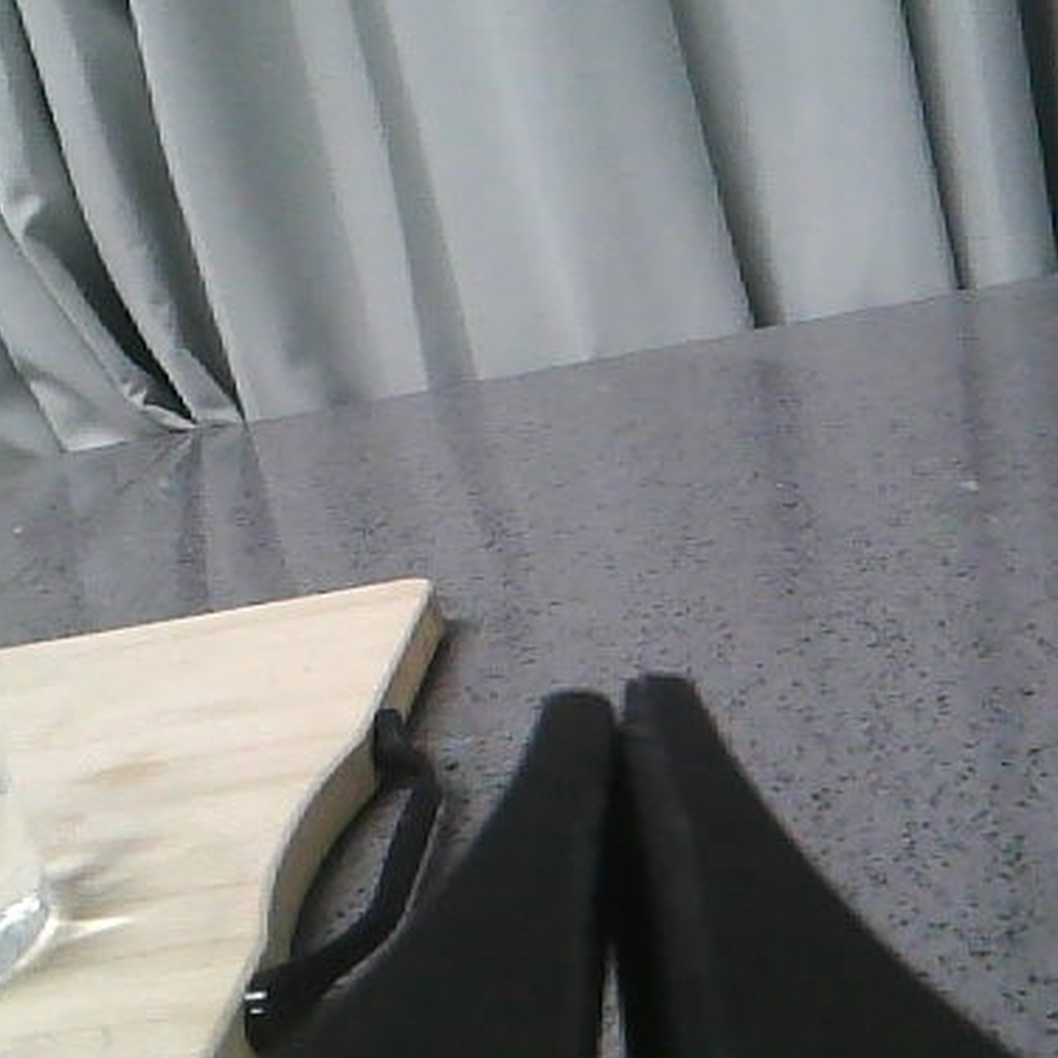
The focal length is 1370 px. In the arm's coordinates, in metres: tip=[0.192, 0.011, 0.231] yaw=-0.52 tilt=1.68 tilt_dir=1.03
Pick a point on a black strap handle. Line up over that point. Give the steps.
Black strap handle: pixel (344, 904)
Spot straight below the gripper: below the picture
Offset right in the picture: about -0.091 m
Offset up in the picture: about 0.171 m
Picture right, in the arm's axes = (cos(yaw), sin(yaw)) = (cos(-0.52), sin(-0.52)) = (0.868, -0.497)
Picture up, in the arm's axes = (-sin(yaw), cos(yaw)) = (0.497, 0.868)
Move = offset right * picture right + offset up * picture up = -0.091 * (0.868, -0.497) + 0.171 * (0.497, 0.868) = (0.006, 0.194) m
Target = tip + move = (0.192, 0.011) + (0.006, 0.194) = (0.198, 0.205) m
Distance to move = sqrt(0.006^2 + 0.194^2) = 0.194 m
Lined up already (within 0.02 m)? 0.194 >= 0.02, so no
